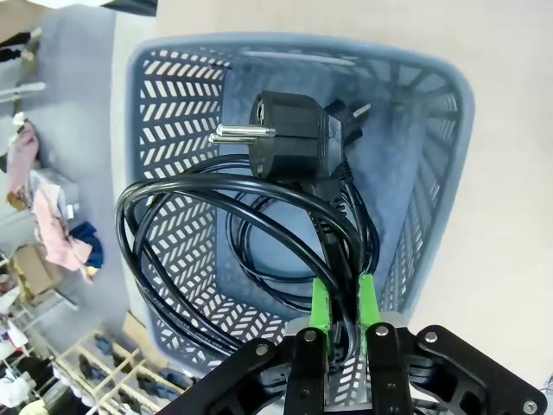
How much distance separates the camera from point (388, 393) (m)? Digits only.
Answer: 0.071
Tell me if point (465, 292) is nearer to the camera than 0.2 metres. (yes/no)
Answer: no
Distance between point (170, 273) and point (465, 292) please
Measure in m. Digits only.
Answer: 0.307
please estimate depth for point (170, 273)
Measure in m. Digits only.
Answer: 0.305
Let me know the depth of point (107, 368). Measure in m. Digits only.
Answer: 2.163
